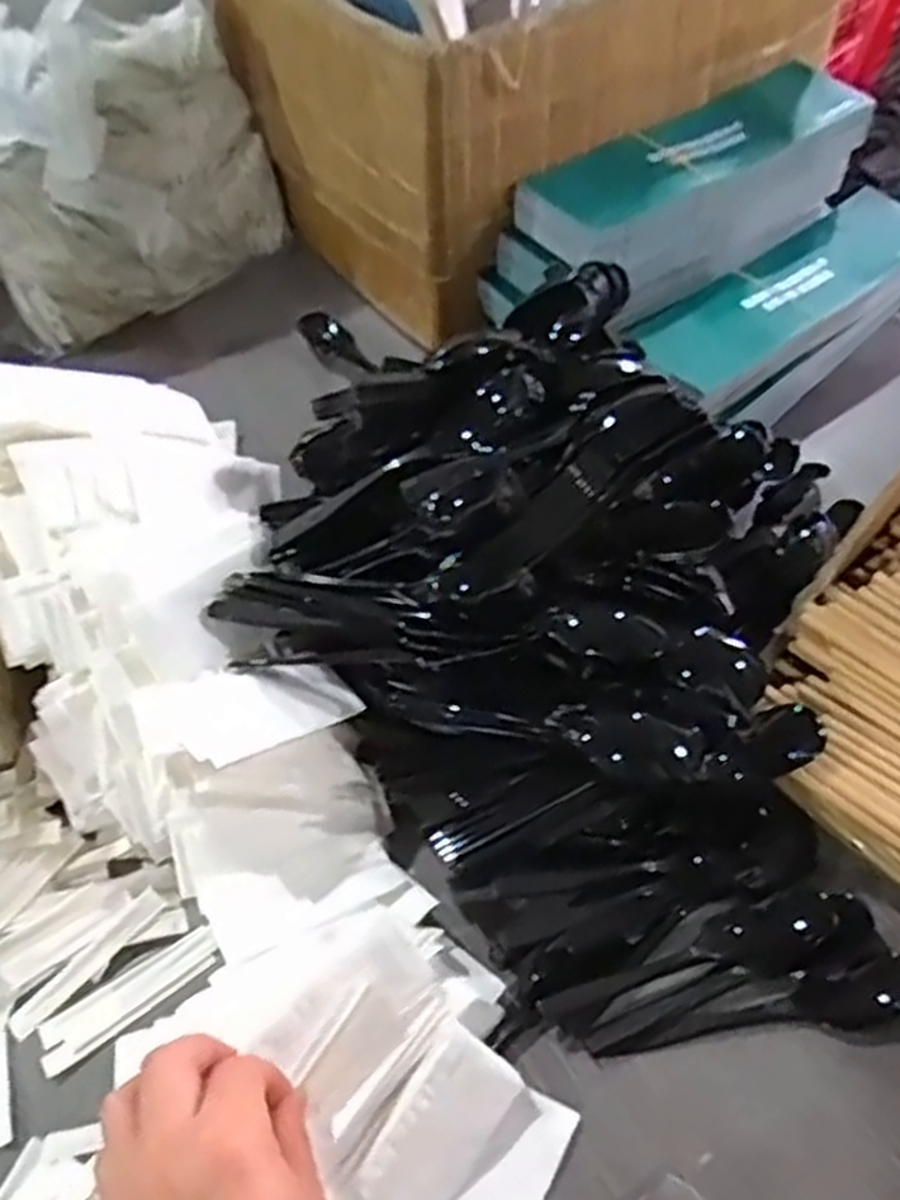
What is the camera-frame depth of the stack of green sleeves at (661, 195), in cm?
72.0
